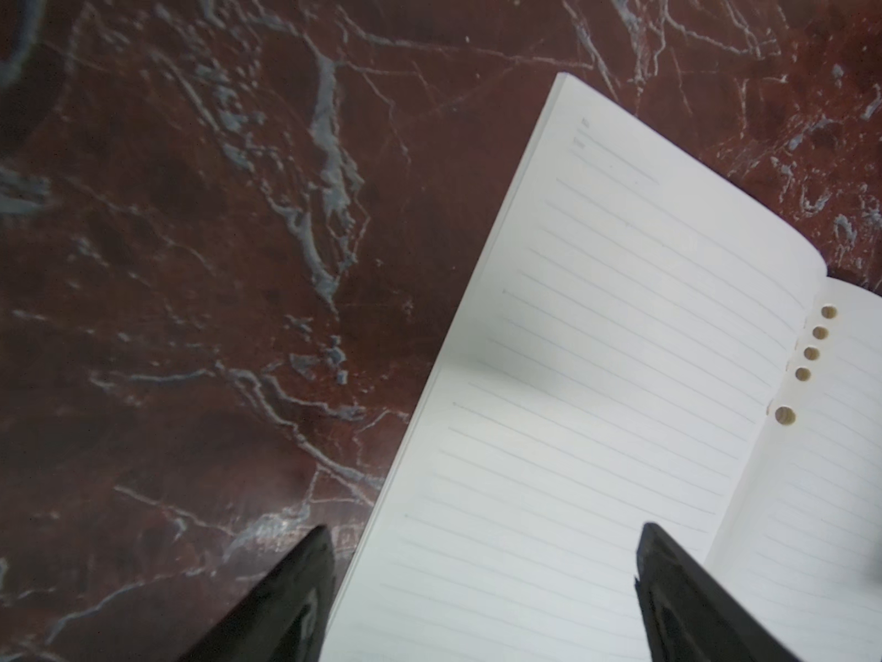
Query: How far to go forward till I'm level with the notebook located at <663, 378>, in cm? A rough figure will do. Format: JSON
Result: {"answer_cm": 6}
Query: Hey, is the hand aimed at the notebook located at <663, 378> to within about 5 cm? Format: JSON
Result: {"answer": false}
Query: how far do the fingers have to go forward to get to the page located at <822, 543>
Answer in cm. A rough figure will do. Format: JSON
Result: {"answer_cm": 6}
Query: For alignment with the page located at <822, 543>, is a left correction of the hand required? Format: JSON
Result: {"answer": false}
